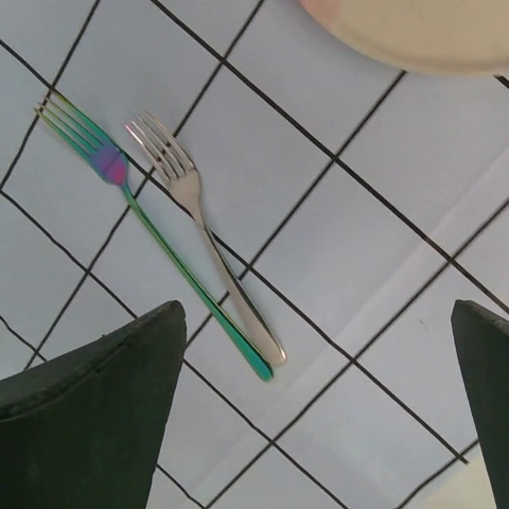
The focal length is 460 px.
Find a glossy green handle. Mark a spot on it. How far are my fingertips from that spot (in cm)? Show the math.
Where the fingertips would meet: pixel (318, 310), depth ≈ 14.9 cm
Glossy green handle: pixel (260, 366), depth ≈ 28.3 cm
Forward = object depth − fingertip depth = 28.3 − 14.9 = 13.4 cm
Right of the fingertips ≈ -3.8 cm
Down from the fingertips ≈ 5.1 cm
Straight-line distance = √(forward² + right² + down²) = √(13.4² + (-3.8)² + 5.1²) = 14.8 cm
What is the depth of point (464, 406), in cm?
25.9
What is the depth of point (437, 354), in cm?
25.6
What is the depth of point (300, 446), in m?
0.29
